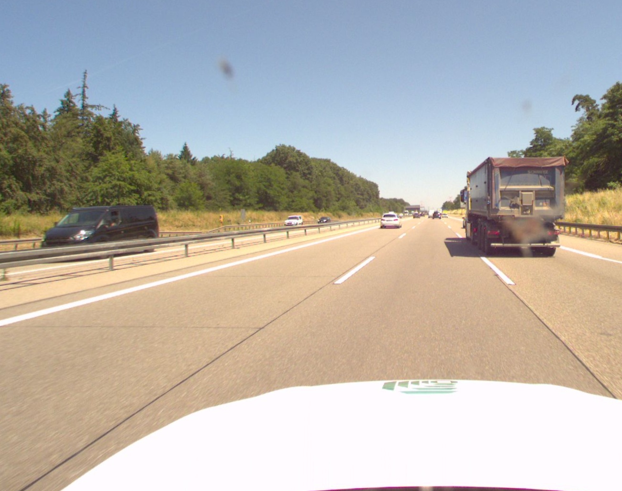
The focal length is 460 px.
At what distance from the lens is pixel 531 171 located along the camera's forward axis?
12969 millimetres

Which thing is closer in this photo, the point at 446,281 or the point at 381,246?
the point at 446,281

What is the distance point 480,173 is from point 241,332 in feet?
43.6

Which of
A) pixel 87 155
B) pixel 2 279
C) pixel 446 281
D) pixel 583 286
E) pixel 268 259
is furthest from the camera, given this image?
pixel 87 155

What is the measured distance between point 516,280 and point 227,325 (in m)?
6.14

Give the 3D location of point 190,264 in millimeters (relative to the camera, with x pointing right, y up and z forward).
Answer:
(-3396, -511, 15312)

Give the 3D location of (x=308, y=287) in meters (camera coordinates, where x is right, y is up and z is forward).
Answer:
(0.05, -0.83, 9.78)

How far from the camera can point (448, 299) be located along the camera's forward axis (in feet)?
25.5

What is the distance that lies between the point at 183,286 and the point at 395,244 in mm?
12860

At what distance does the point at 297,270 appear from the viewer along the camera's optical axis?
12564 millimetres

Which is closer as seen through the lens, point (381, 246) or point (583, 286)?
point (583, 286)

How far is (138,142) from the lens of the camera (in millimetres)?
81405

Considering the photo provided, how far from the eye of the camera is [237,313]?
7.40 metres

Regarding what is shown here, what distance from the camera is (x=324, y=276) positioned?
1137 cm

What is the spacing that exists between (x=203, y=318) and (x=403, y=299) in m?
3.15

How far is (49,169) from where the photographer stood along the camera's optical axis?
183 feet

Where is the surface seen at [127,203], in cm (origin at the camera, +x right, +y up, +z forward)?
(-2299, 578, 6811)

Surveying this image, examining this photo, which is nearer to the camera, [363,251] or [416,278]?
[416,278]

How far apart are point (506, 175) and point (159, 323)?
10.4m

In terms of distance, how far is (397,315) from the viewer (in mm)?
6797

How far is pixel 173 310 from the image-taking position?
26.2 ft

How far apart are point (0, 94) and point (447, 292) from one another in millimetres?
59932

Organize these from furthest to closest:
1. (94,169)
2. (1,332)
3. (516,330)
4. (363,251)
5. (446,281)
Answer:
(94,169) → (363,251) → (446,281) → (1,332) → (516,330)
